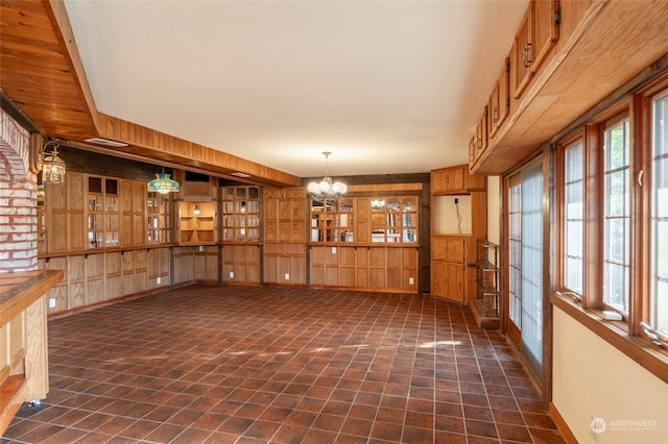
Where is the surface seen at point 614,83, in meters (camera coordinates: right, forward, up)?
(1.21, 1.57, 0.60)

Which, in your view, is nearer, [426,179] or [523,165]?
[523,165]

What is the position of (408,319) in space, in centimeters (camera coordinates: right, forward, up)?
(106, 512, -138)

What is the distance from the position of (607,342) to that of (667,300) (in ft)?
1.37

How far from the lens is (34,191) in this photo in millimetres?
2932

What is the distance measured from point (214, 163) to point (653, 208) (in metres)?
4.47

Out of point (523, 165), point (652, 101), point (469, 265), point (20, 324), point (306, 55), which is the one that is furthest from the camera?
point (469, 265)

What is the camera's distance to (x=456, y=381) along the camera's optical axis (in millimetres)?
3113

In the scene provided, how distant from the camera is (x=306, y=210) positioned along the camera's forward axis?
772 cm

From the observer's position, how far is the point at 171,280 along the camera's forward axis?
7578mm

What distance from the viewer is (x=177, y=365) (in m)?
3.51

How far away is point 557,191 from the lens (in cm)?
258

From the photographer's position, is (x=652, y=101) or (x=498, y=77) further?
(x=498, y=77)

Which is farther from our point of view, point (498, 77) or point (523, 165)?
point (523, 165)

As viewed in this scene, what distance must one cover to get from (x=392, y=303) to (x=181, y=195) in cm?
490

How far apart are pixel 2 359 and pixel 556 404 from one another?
369 centimetres

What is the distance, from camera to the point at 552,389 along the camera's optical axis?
2572 millimetres

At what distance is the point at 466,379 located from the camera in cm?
316

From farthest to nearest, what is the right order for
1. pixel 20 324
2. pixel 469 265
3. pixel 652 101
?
pixel 469 265, pixel 20 324, pixel 652 101

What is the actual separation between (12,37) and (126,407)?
2.49 metres

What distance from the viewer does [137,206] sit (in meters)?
6.67

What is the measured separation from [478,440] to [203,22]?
286cm

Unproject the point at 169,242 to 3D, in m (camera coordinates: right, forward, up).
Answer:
(-3.42, 7.53, -0.42)
